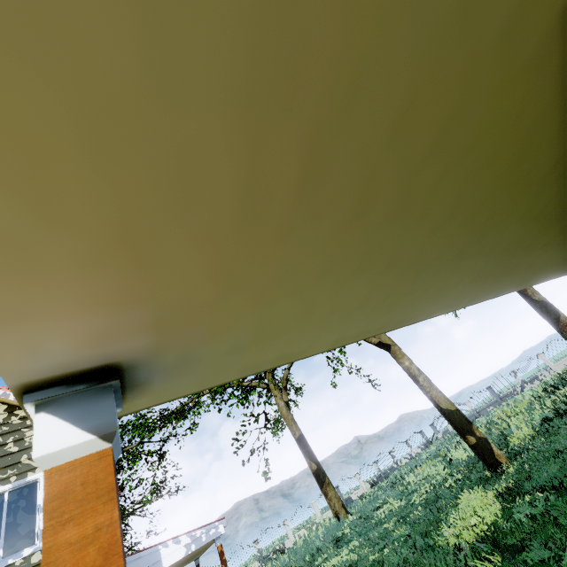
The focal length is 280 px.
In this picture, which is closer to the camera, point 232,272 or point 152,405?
point 232,272

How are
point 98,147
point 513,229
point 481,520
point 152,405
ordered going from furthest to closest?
point 481,520 > point 513,229 > point 152,405 > point 98,147

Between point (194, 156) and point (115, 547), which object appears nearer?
point (194, 156)

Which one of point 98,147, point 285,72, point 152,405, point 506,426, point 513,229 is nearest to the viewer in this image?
point 98,147

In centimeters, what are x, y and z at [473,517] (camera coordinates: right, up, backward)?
(507, -625, -756)

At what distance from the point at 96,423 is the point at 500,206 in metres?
1.63

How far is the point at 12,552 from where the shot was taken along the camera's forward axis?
537 cm

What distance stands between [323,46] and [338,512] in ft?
90.7

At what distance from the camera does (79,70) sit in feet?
1.16

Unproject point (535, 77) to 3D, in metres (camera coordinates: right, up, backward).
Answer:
(0.66, 0.54, -0.75)

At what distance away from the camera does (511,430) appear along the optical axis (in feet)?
48.5

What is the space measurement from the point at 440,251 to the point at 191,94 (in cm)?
118

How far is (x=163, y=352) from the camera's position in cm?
84

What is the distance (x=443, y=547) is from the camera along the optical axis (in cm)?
731

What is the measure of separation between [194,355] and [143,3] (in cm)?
83

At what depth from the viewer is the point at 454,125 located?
732mm

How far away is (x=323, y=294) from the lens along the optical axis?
3.41 ft

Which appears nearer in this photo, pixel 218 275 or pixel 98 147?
pixel 98 147

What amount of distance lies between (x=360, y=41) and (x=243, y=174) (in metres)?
0.30

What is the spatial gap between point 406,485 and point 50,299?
985 inches

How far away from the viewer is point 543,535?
489cm

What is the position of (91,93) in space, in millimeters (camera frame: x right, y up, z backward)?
(-252, 250, -373)

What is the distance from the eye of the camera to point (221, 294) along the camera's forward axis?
2.55 ft
